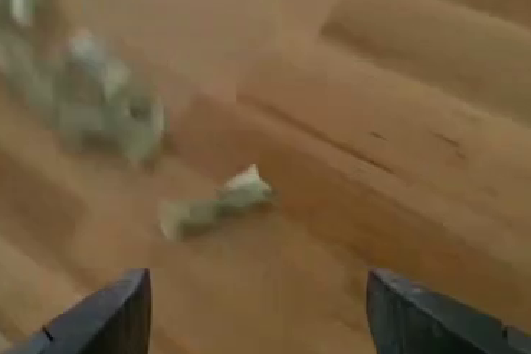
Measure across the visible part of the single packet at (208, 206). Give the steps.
Physical size ~ 5.9 cm
Edges: (160, 228), (265, 181)
Size in pixels = sqrt((265 - 160)**2 + (228 - 181)**2) = 115 px
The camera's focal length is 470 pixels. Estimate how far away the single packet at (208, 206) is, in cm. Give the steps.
Distance from the camera = focal length * physical size / size in pixels = 470 * 5.9 / 115 = 24.1 cm
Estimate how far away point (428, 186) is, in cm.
21.1
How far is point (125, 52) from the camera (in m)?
0.271
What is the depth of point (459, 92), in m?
0.216
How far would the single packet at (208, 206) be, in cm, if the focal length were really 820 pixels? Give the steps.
Distance from the camera = focal length * physical size / size in pixels = 820 * 5.9 / 115 = 42.1 cm
